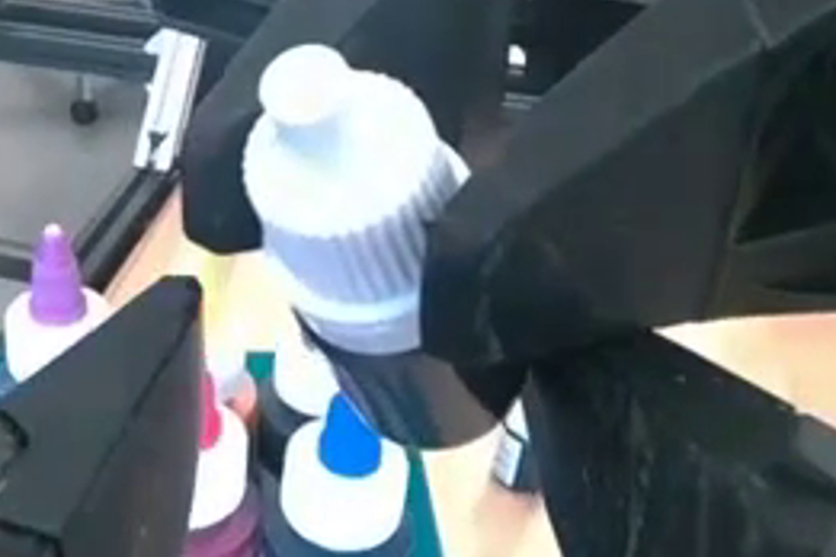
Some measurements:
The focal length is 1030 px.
The Euclidean distance from the white cap at pixel (x=357, y=171) to the blue bottle at pixel (x=334, y=523) measures sixteen centimetres.
Between the blue bottle at pixel (x=334, y=523) and the white cap at pixel (x=357, y=171), the one that lies farther from the camera is the blue bottle.
